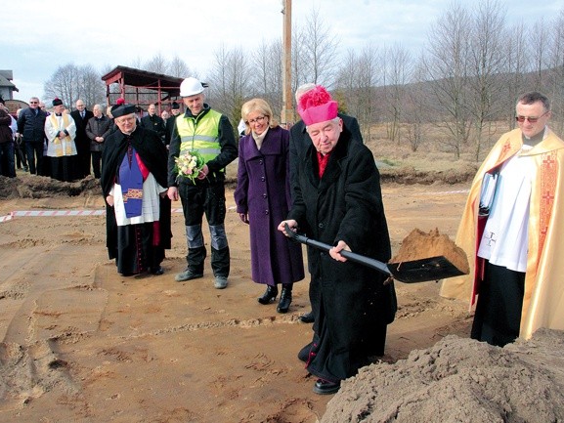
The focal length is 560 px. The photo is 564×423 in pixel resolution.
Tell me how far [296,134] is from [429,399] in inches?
101

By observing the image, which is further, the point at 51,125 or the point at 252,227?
the point at 51,125

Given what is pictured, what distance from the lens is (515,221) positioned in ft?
13.2

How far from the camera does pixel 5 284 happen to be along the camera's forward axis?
6.12 metres

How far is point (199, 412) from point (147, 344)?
1.24 meters

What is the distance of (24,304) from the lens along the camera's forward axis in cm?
548

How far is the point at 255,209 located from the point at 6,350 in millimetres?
2439

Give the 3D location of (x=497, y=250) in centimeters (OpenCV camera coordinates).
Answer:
(159, 29, 413)

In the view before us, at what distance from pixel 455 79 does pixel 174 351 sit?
64.5 feet

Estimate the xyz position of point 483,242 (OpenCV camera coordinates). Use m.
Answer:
(1.53, 0.24, 4.24)

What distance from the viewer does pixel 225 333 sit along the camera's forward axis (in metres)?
4.85

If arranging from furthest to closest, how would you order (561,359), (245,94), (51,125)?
(245,94) → (51,125) → (561,359)

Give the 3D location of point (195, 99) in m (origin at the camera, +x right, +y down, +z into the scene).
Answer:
(-0.91, -1.17, 5.81)

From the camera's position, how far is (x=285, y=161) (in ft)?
17.5

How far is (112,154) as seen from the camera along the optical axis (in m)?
6.32

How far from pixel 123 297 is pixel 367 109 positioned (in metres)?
27.9

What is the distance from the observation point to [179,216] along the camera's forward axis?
1054cm

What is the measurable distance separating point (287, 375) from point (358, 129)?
1917mm

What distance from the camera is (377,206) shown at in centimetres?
356

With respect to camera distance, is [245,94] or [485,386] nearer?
[485,386]

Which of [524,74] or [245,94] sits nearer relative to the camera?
[524,74]

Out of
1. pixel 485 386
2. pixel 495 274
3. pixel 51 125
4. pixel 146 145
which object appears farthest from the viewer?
pixel 51 125

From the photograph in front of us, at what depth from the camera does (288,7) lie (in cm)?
1413
